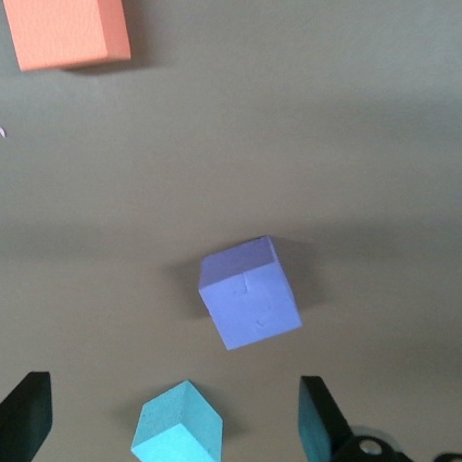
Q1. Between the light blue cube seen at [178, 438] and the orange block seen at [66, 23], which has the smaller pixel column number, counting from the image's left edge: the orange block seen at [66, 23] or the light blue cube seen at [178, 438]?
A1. The orange block

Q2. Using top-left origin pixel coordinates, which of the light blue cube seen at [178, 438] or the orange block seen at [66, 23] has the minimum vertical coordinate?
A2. The orange block

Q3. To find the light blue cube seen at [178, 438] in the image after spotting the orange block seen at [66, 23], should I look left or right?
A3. Right

